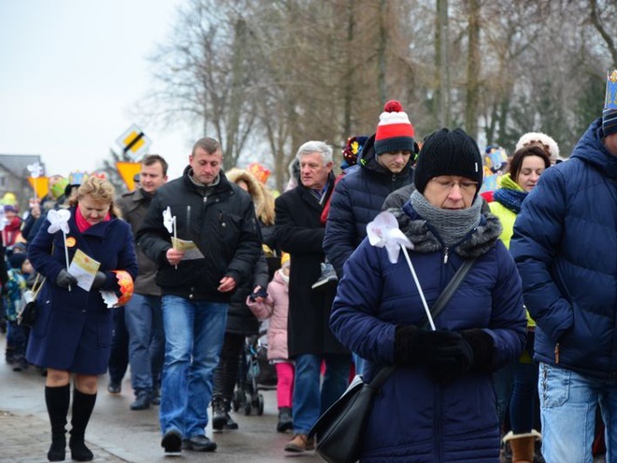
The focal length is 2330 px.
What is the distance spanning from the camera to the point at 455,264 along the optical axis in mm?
9003

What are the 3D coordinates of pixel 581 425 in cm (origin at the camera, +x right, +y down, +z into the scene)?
(119, 85, 1021)

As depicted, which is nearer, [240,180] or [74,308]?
[74,308]

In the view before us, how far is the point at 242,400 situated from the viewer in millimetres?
21714

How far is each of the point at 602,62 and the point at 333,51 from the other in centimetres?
1394

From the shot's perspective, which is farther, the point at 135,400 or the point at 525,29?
the point at 525,29

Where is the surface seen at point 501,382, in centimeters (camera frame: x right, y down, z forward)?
(129, 100, 1554)

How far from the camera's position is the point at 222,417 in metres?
19.4

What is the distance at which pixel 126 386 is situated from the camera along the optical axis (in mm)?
25960

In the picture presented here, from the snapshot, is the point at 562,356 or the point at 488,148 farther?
the point at 488,148

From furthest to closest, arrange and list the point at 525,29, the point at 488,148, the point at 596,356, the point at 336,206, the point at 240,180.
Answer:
1. the point at 525,29
2. the point at 488,148
3. the point at 240,180
4. the point at 336,206
5. the point at 596,356

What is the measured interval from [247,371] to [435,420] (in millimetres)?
12637

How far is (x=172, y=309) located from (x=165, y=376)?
0.50 m

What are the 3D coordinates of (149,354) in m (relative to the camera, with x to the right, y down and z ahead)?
(-1.53, 1.19, 22.49)

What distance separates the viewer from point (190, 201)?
17091 mm

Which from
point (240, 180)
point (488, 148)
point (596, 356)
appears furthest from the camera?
point (488, 148)

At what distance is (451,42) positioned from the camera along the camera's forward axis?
5501 cm

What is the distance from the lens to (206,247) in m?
17.1

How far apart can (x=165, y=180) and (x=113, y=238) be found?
6.38 meters

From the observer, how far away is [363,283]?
355 inches

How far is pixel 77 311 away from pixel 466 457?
797 centimetres

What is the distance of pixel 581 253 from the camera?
10273mm

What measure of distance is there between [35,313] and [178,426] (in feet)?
4.22
